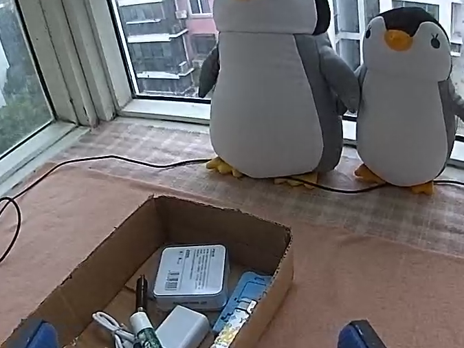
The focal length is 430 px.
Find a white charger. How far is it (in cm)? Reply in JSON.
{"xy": [184, 327], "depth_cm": 36.0}
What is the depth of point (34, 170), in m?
0.695
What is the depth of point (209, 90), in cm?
56.1
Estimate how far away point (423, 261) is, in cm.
39.5
